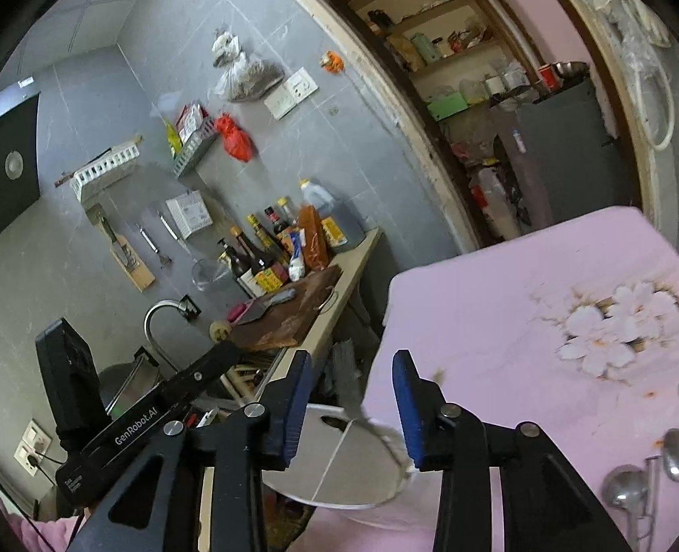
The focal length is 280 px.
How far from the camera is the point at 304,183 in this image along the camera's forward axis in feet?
2.596

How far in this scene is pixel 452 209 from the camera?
29.25 inches

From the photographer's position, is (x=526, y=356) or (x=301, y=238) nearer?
(x=526, y=356)

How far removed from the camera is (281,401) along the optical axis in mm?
86

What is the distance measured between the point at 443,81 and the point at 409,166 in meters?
1.413

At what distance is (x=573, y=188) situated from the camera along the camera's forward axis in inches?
30.84

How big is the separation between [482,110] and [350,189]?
1.418 metres

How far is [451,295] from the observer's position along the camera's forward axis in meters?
0.395

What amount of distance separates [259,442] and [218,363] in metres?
0.113

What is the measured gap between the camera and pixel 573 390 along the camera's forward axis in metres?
0.172

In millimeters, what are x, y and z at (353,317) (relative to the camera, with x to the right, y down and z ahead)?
(48, 147, 958)

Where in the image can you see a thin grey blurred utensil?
[354, 389]

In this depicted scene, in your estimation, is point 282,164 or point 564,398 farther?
point 282,164

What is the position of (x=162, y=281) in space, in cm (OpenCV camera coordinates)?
(-58.4, 1.1, 77.5)

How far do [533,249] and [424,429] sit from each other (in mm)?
400

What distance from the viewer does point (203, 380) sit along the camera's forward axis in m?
0.152

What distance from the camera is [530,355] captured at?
239mm

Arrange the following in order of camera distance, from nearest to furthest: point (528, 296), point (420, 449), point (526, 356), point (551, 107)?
1. point (420, 449)
2. point (526, 356)
3. point (528, 296)
4. point (551, 107)
